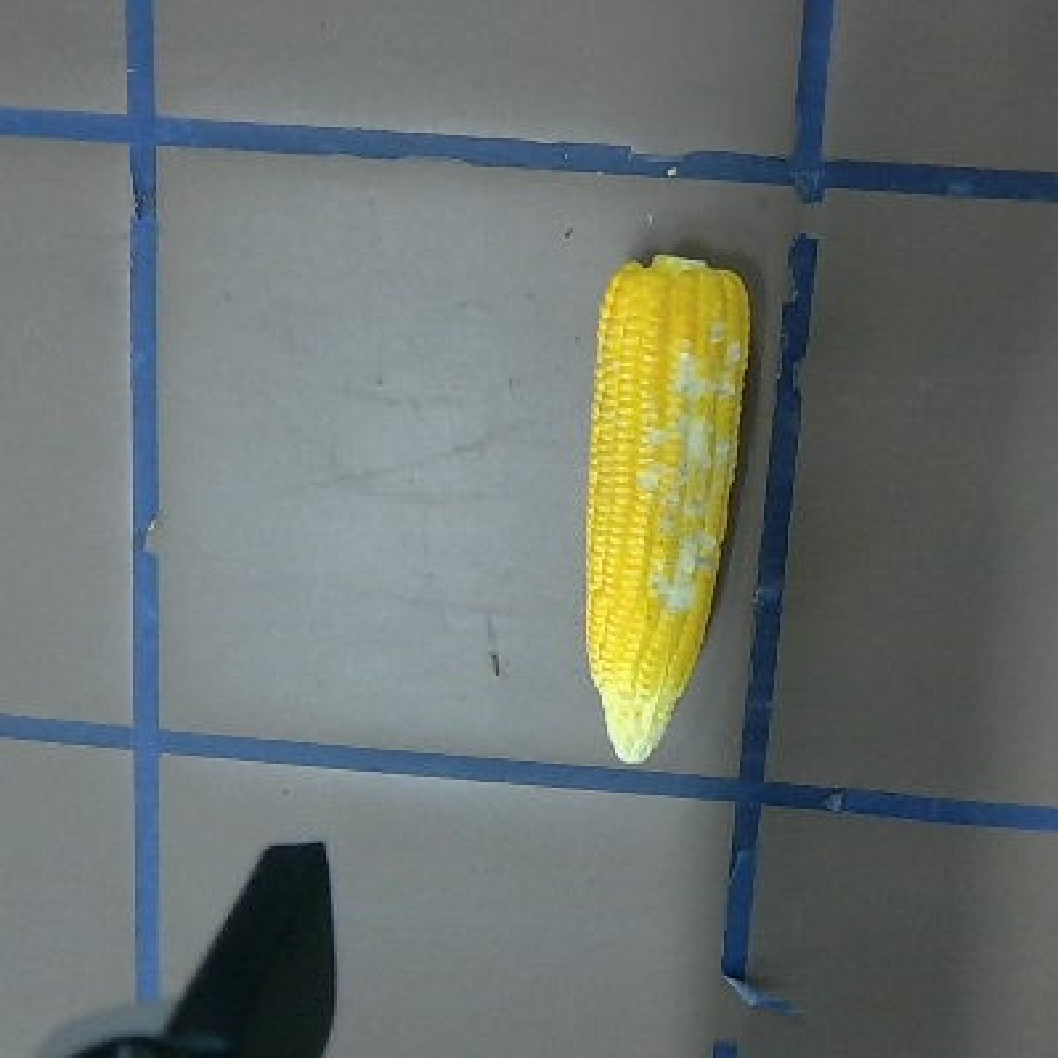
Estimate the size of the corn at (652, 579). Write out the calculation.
True span ~ 18.7 cm
Edges: (637, 763), (679, 258)
Apparent span = sqrt((679 - 637)**2 + (763 - 258)**2) = 507 px
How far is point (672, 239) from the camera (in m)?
0.445
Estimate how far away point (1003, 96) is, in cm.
42.8
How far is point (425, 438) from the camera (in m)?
0.465
